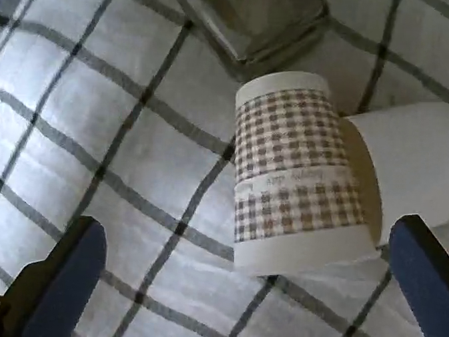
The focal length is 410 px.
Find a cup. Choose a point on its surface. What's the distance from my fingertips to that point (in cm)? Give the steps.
Where the fingertips would meet: pixel (248, 221), depth ≈ 12.9 cm
Cup: pixel (300, 217), depth ≈ 16.4 cm
Forward = object depth − fingertip depth = 16.4 − 12.9 = 3.5 cm
Right of the fingertips ≈ 2.2 cm
Down from the fingertips ≈ 0.9 cm
Straight-line distance = √(forward² + right² + down²) = √(3.5² + 2.2² + 0.9²) = 4.2 cm
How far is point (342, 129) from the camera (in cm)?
19.1
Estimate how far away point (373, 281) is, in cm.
21.8
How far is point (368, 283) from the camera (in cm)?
21.8
